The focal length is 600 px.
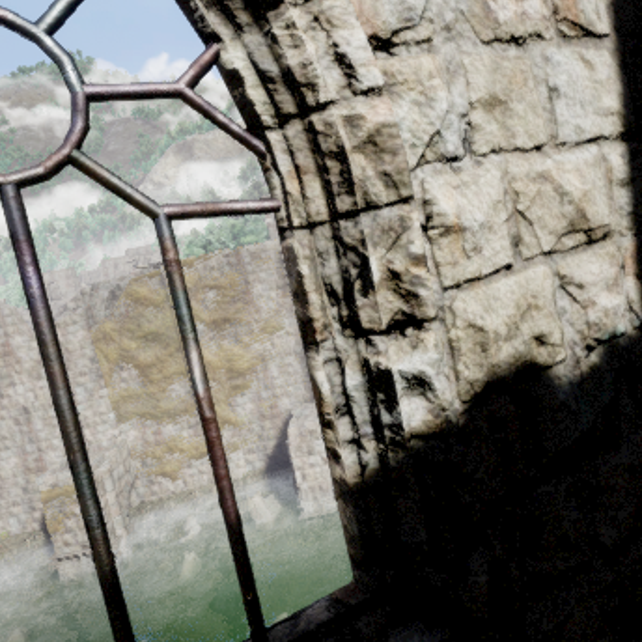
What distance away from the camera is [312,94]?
1.79 meters

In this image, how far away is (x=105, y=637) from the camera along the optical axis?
1997cm

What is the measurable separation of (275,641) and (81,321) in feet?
83.7

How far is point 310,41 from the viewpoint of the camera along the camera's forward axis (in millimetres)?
1759

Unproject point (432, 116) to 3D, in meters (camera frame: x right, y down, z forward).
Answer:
(0.39, -0.69, 1.97)

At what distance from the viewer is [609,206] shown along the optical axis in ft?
7.80

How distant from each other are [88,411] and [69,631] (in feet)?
27.8

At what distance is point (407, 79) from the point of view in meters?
1.92

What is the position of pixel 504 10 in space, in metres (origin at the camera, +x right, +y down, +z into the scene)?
(0.69, -1.16, 2.12)

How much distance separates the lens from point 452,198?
6.59 feet

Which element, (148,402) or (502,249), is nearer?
(502,249)

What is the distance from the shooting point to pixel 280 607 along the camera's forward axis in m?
18.0

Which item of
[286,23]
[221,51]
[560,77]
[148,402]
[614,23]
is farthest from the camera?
[148,402]

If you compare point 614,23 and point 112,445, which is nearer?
point 614,23

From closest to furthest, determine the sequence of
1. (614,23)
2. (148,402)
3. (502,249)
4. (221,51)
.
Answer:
1. (221,51)
2. (502,249)
3. (614,23)
4. (148,402)

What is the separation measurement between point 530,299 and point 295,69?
1166mm

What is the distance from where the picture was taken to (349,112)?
180cm

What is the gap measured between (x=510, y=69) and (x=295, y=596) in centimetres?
1908

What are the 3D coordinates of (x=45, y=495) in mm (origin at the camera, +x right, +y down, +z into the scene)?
(-9912, 6377, 23504)

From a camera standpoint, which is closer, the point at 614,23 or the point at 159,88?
the point at 159,88

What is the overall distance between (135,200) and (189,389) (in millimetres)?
25097

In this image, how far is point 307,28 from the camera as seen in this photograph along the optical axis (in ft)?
5.75

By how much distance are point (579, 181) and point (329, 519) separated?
69.0ft
